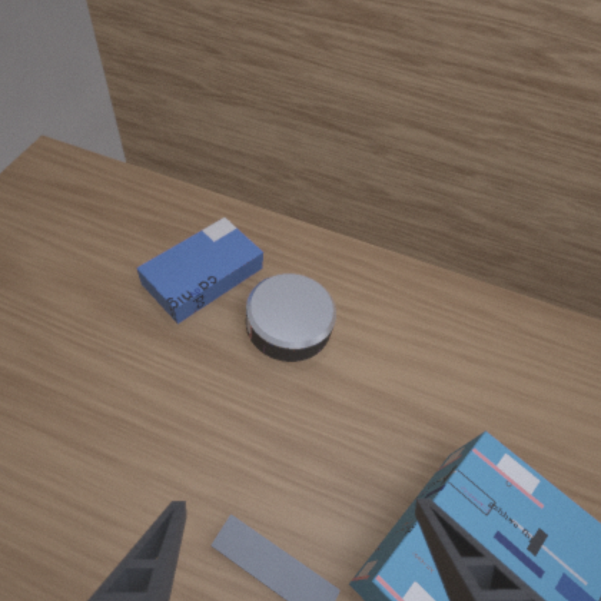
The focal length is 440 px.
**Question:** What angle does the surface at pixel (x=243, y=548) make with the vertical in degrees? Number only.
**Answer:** 90

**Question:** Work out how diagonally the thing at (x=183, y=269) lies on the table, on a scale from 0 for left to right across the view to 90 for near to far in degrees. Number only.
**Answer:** 44

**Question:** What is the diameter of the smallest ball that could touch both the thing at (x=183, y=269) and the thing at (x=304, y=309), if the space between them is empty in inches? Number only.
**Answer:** 1

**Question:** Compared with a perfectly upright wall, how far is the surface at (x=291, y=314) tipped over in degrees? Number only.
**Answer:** 90

